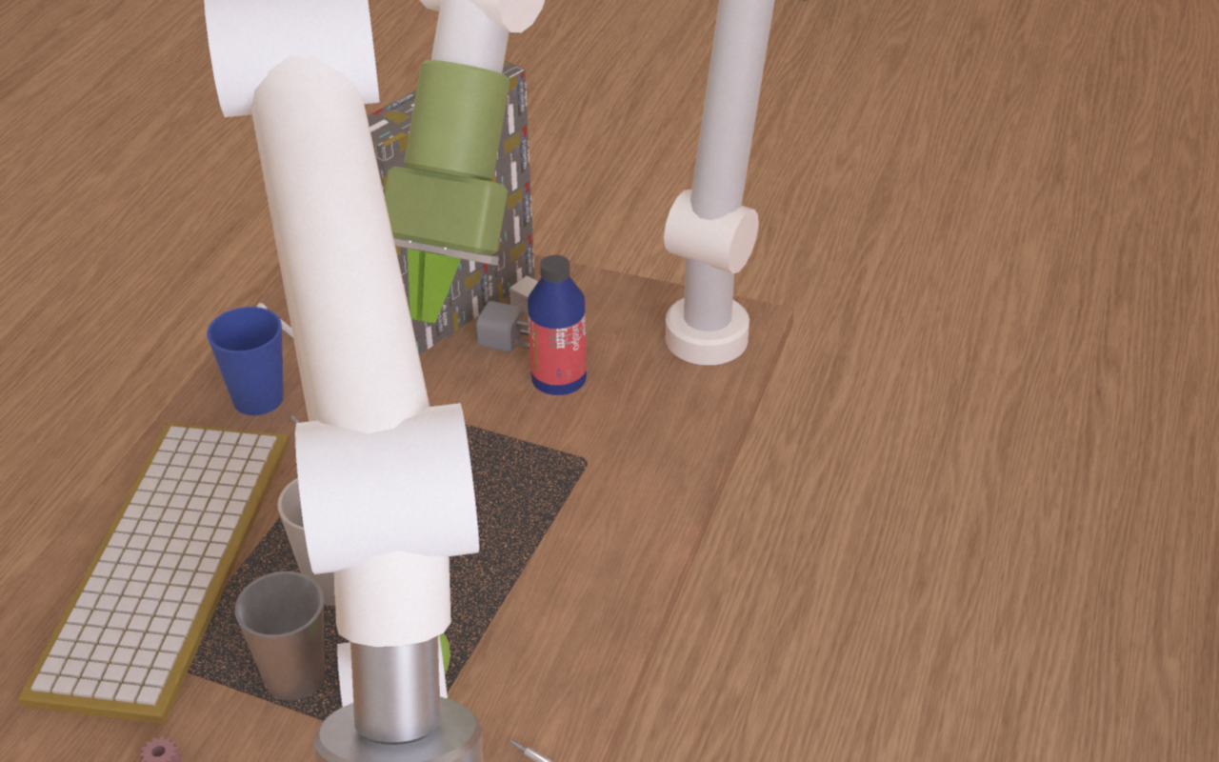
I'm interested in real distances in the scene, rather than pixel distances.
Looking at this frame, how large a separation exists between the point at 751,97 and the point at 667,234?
0.560ft

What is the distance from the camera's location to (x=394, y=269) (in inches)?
30.38

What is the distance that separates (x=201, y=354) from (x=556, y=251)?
0.712 meters

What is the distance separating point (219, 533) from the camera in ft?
4.900

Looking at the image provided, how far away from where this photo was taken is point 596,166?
334.2 cm

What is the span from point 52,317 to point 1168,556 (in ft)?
6.629

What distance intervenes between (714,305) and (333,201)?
3.096 ft

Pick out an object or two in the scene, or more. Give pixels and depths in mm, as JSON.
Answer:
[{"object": "keyboard", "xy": [157, 576], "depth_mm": 1452}, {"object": "plug", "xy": [501, 327], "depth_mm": 1699}]

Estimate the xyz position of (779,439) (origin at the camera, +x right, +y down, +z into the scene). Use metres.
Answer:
(0.290, 0.100, 2.689)

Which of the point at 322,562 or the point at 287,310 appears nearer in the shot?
the point at 322,562

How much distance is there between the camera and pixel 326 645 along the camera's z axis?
140.8 centimetres

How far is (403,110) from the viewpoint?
1584 mm

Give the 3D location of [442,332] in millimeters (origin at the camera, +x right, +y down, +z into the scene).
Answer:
(-184, -53, 1735)

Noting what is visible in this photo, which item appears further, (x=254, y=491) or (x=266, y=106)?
(x=254, y=491)

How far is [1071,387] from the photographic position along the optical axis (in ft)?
9.150

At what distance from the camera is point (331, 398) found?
744 mm

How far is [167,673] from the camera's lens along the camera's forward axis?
1.366 m

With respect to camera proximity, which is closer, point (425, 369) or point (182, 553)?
point (182, 553)
